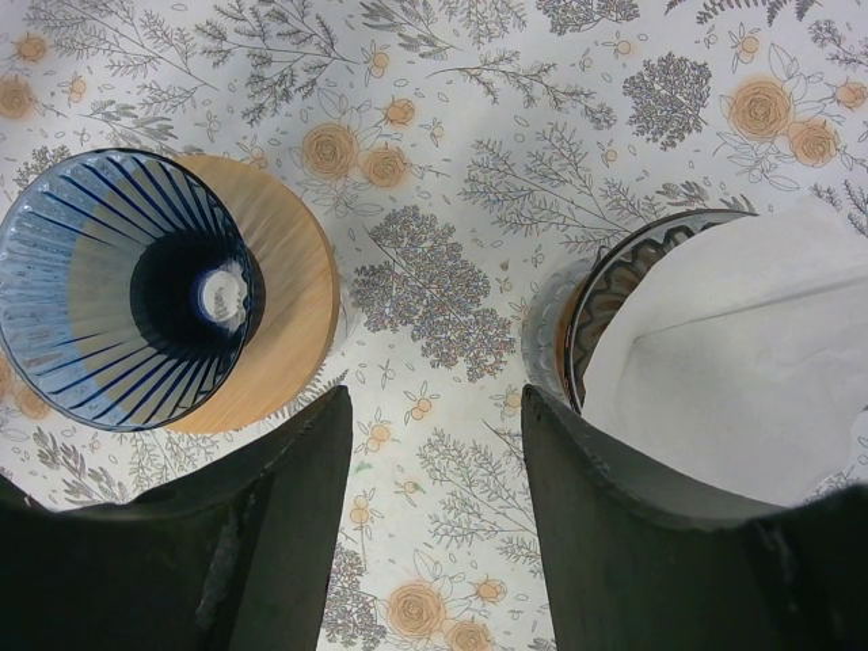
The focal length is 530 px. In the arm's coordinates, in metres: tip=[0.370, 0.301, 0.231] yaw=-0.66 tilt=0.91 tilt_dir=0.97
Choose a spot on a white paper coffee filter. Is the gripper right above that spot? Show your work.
White paper coffee filter: pixel (727, 372)
Going straight down, the gripper lands at: (463, 370)
Offset right in the image: about 0.097 m
Offset up in the image: about 0.006 m
Image right, in the arm's axes = (cos(yaw), sin(yaw)) = (cos(-0.66), sin(-0.66)) = (0.790, -0.613)
Image up, in the arm's axes = (-sin(yaw), cos(yaw)) = (0.613, 0.790)
Move = offset right * image right + offset up * image up = 0.097 * (0.790, -0.613) + 0.006 * (0.613, 0.790) = (0.080, -0.055) m
New position = tip + move = (0.370, 0.301) + (0.080, -0.055) = (0.450, 0.246) m
Length of the move = sqrt(0.080^2 + (-0.055)^2) = 0.097 m
Lined up (within 0.02 m)? 0.097 >= 0.02, so no
